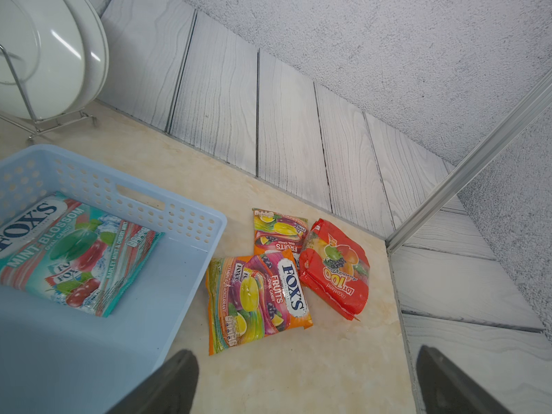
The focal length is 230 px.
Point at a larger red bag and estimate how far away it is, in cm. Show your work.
Pixel: (335, 268)
Edge pixels: (304, 243), (368, 294)
Size in pixels = sqrt((368 - 304)^2 + (294 - 243)^2) = 82 px
True size: about 14.6 cm
Depth = focal length * true size / size in pixels = 230 * 14.6 / 82 = 41.0 cm
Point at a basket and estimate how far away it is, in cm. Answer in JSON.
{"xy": [66, 360], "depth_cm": 24.4}
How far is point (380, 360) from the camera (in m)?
0.417
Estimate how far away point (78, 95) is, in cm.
36.0
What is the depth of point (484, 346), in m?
0.388
